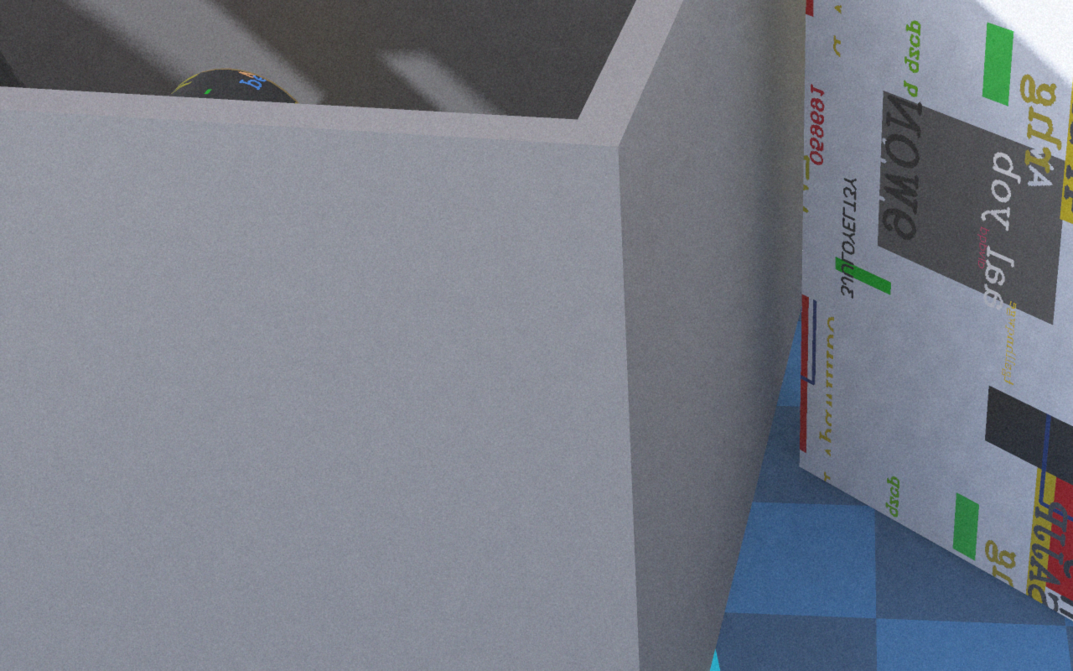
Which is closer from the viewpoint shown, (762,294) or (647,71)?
(647,71)

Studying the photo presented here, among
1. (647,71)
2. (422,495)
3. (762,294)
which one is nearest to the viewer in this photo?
(647,71)

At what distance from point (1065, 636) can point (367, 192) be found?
0.730ft

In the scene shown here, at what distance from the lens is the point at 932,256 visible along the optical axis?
459 mm

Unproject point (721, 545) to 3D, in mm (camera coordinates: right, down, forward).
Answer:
(42, 48, 466)

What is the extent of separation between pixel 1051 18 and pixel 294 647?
0.193m

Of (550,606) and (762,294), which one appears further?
(762,294)

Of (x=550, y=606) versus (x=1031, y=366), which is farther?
(x=1031, y=366)

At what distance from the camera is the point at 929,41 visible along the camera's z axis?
434 millimetres

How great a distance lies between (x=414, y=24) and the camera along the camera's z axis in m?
0.644

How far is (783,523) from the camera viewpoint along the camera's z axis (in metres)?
0.509

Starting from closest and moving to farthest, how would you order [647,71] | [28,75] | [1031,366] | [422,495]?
[647,71] < [422,495] < [1031,366] < [28,75]

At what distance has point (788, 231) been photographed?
54.5cm

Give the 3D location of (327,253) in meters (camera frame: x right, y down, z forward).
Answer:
(-0.035, -0.014, 0.338)

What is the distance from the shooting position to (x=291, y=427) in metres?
0.360

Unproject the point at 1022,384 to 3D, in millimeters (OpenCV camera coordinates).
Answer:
(108, 11, 453)

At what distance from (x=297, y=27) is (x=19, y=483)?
0.299 meters

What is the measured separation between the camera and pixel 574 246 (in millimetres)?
326

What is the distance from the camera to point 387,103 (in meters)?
0.661

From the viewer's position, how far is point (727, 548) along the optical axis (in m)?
0.476

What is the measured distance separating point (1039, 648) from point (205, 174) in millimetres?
234

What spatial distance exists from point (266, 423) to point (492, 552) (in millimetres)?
46

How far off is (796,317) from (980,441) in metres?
0.118
